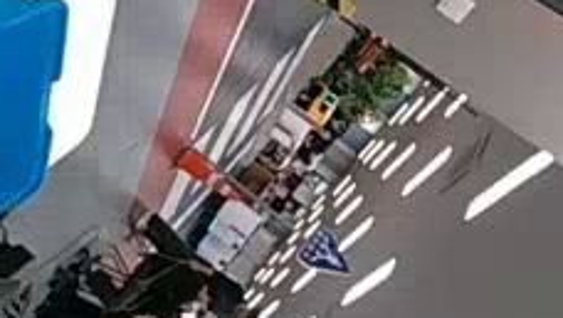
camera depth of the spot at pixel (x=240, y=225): 364 inches.
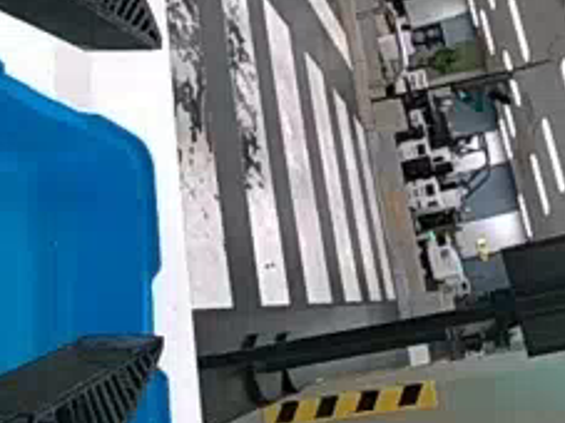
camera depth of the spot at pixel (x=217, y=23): 118 inches.
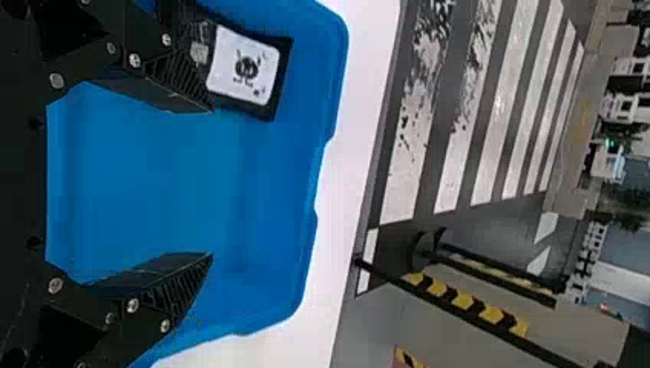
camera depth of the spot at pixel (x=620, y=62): 272 inches.
